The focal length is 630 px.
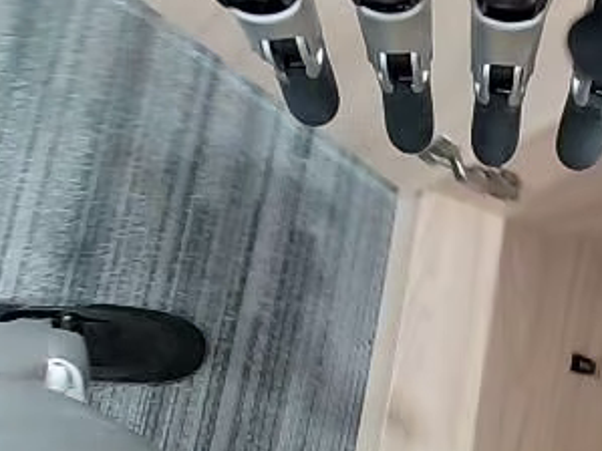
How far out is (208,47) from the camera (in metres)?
0.64

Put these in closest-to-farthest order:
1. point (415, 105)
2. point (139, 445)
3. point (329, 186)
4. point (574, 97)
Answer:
point (574, 97), point (415, 105), point (139, 445), point (329, 186)

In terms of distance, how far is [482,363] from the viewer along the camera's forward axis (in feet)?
2.03

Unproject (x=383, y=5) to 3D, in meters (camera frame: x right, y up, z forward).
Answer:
(0.019, 0.049, 0.147)

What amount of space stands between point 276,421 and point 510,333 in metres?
0.26

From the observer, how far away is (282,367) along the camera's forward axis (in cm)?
63.8

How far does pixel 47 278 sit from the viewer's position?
23.49 inches

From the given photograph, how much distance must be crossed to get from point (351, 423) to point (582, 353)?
274 mm

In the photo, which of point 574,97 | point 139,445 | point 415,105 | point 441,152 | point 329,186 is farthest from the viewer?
point 329,186

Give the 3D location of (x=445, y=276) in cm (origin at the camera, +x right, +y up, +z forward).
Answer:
(14.5, -5.0, 62.3)

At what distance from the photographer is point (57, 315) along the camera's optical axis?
57.9 cm

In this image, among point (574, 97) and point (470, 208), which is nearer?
point (574, 97)

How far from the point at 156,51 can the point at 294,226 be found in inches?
7.80

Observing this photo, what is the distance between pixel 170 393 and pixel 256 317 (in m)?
0.10

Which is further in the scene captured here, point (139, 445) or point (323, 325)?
point (323, 325)

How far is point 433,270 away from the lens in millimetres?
620

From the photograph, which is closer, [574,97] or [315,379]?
[574,97]

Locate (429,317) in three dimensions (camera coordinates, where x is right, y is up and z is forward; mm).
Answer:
(126, -89, 610)

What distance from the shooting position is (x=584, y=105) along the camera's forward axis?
14.6 cm

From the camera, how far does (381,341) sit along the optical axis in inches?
25.27

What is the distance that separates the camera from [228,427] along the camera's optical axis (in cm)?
61.4

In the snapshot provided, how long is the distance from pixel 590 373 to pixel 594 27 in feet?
2.29

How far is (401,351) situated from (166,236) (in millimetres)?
242
